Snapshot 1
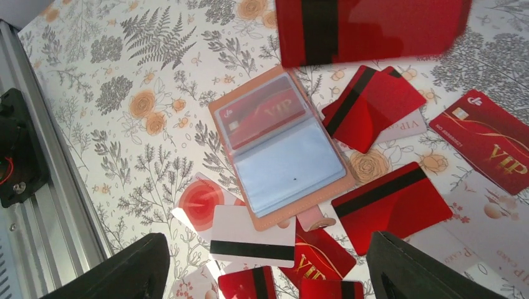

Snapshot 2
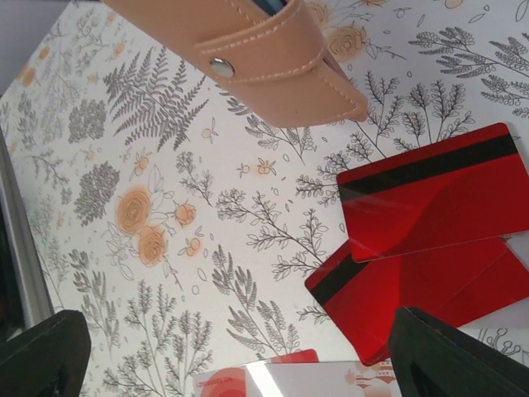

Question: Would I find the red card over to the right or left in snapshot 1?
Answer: right

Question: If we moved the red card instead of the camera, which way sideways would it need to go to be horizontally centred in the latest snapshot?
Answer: left

